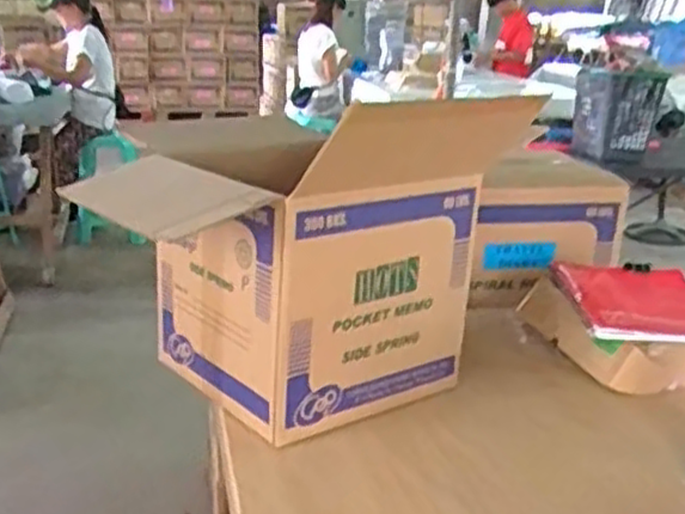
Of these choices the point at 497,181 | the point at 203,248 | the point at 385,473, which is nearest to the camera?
the point at 385,473

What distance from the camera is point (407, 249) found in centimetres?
99.6

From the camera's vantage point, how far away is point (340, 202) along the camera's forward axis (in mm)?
894

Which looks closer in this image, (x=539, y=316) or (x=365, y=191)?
(x=365, y=191)

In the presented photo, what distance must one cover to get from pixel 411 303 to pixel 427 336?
6.8 cm

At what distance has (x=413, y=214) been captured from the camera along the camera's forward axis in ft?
3.256

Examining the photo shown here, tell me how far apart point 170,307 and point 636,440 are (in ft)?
2.059

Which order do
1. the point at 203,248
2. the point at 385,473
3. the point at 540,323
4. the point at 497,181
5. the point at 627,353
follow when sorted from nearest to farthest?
the point at 385,473, the point at 203,248, the point at 627,353, the point at 540,323, the point at 497,181

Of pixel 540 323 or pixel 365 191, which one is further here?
pixel 540 323

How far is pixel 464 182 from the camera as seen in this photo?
1032 mm

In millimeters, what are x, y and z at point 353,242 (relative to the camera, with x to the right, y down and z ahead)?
(12, -17, 932)

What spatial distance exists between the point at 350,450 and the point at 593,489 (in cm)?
26.9

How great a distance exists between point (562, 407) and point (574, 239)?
621mm

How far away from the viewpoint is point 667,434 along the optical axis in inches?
41.56

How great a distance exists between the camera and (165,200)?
0.828 metres

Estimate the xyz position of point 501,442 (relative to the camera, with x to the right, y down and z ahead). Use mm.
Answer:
(193, 226, 986)

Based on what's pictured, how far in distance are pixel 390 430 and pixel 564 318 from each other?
0.452m

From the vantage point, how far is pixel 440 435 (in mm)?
982

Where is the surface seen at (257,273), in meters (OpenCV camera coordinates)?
(-0.096, 0.018, 0.915)

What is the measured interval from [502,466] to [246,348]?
32.4cm

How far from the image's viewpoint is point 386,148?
34.49 inches

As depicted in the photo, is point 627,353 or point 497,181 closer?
point 627,353

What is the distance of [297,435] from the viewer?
3.084 ft
